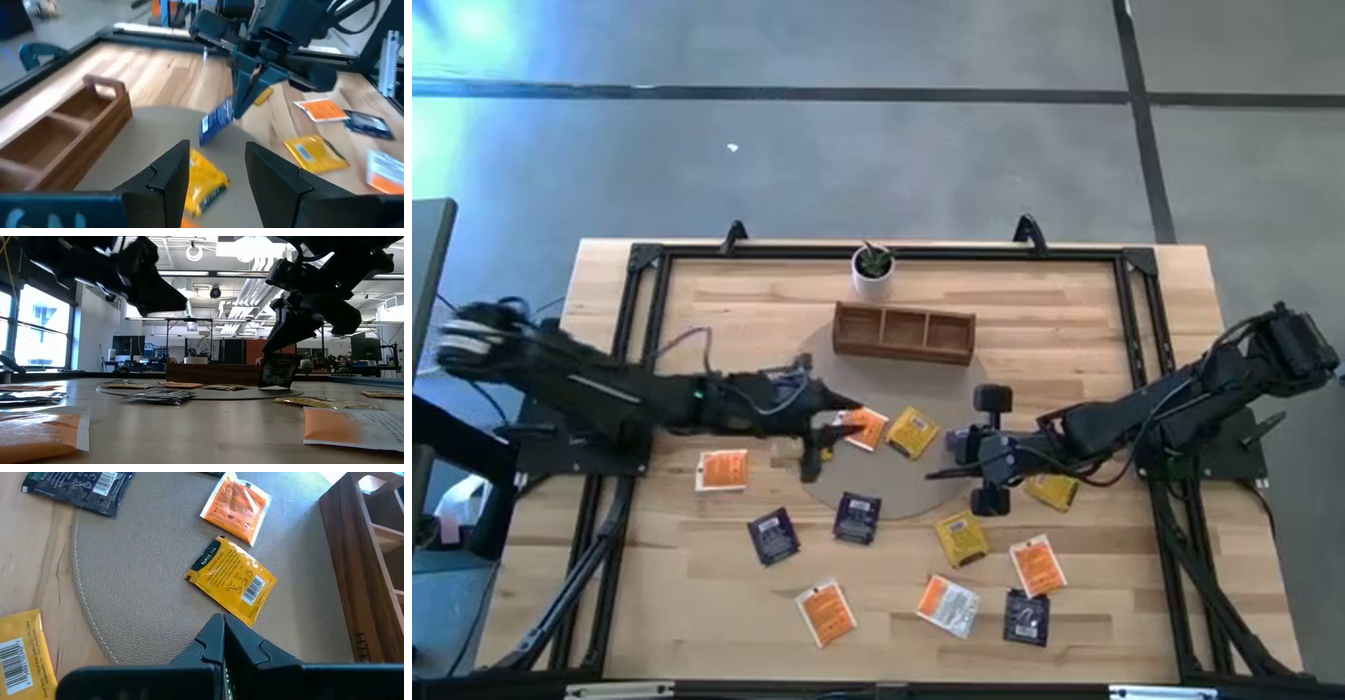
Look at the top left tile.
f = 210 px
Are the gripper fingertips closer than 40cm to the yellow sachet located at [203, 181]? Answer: yes
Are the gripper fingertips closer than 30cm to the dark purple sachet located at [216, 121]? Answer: yes
